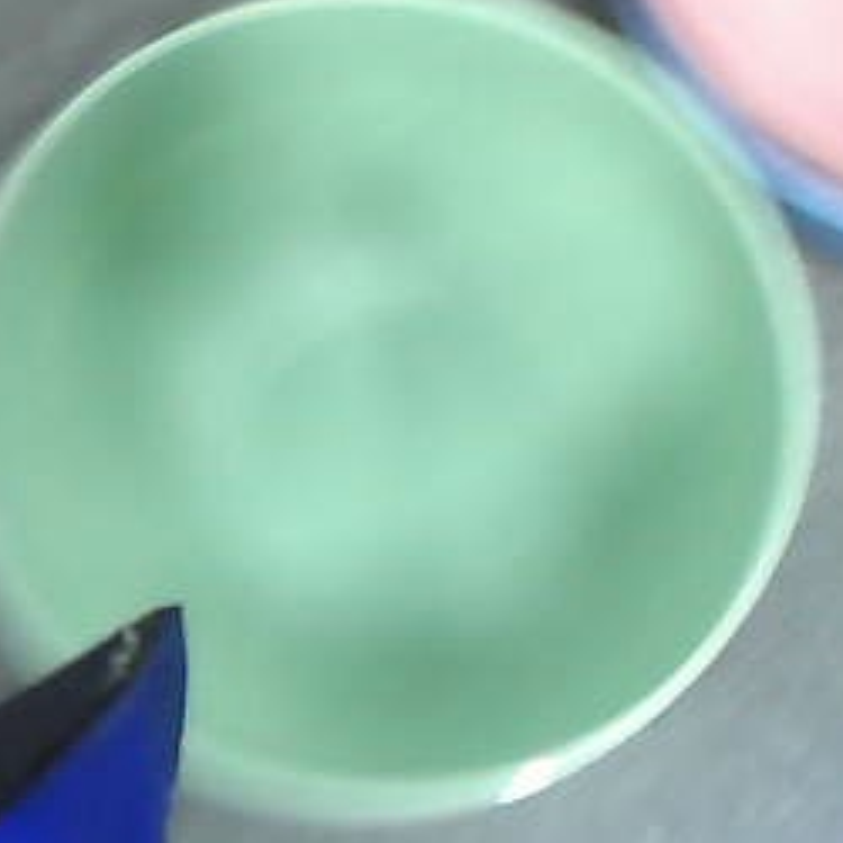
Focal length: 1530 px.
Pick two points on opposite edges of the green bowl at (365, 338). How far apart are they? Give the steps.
True span: about 15.0 cm
Edges: (86, 94), (649, 717)
Apparent span = sqrt((649 - 86)^2 + (717 - 94)^2) = 840 px
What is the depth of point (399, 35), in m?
0.295
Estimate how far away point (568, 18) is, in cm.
37.1
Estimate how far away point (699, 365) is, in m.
0.296
